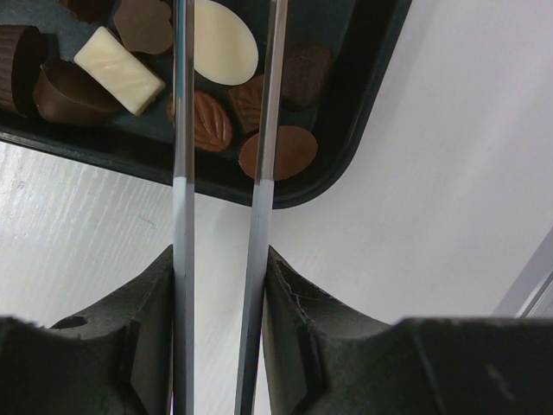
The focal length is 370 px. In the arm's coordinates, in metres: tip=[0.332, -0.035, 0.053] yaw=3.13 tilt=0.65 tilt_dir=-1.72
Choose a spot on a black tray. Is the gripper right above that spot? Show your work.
Black tray: at (353, 25)
Going straight down, the gripper lands at: (211, 220)
Gap right in the image ≈ 0.066 m
Gap up in the image ≈ 0.093 m
Image right, in the arm's axes = (cos(yaw), sin(yaw)) = (cos(3.13), sin(3.13)) = (-1.000, 0.012)
Image up, in the arm's axes = (-sin(yaw), cos(yaw)) = (-0.012, -1.000)
Move = gap right × image right + gap up × image up = 0.066 × (-1.000, 0.012) + 0.093 × (-0.012, -1.000) = (-0.067, -0.092) m
New position = tip + move = (0.332, -0.035) + (-0.067, -0.092) = (0.265, -0.127) m
Length of the move = √((-0.067)² + (-0.092)²) = 0.114 m
Lined up (within 0.02 m)? 0.114 ≥ 0.02, so no
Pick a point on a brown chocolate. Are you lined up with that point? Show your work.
Brown chocolate: at (73, 103)
Going straight down, the gripper lands at: (211, 220)
Gap right in the image ≈ -0.056 m
Gap up in the image ≈ 0.057 m
Image right, in the arm's axes = (cos(yaw), sin(yaw)) = (cos(3.13), sin(3.13)) = (-1.000, 0.012)
Image up, in the arm's axes = (-sin(yaw), cos(yaw)) = (-0.012, -1.000)
Move = gap right × image right + gap up × image up = -0.056 × (-1.000, 0.012) + 0.057 × (-0.012, -1.000) = (0.055, -0.058) m
New position = tip + move = (0.332, -0.035) + (0.055, -0.058) = (0.387, -0.093) m
Length of the move = √(0.055² + (-0.058)²) = 0.080 m
Lined up (within 0.02 m)? 0.080 ≥ 0.02, so no
